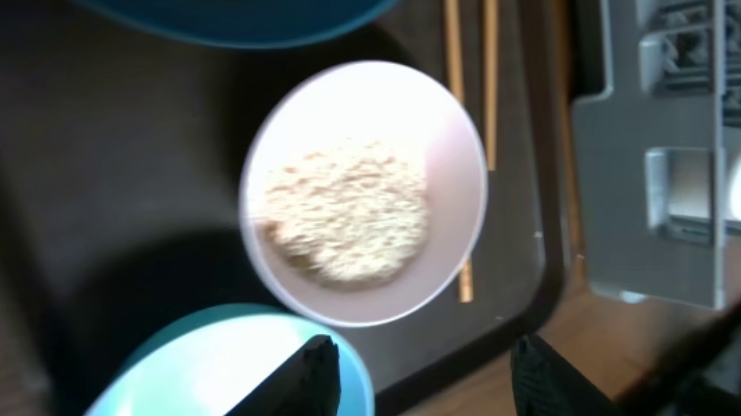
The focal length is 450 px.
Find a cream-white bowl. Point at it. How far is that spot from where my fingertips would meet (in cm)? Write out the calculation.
Where the fingertips would meet: pixel (418, 358), depth ≈ 9.5 cm
Cream-white bowl: pixel (368, 99), depth ≈ 21.9 cm
Ahead = object depth − fingertip depth = 21.9 − 9.5 = 12.4 cm
Right of the fingertips ≈ -2.5 cm
Down from the fingertips ≈ -8.2 cm
Total distance = √(ahead² + right² + down²) = √(12.4² + (-2.5)² + (-8.2)²) = 15.1 cm
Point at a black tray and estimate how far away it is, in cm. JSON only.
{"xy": [121, 110], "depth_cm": 18.6}
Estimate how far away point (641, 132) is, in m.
0.291
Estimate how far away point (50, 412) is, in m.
0.187
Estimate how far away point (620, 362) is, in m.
0.414
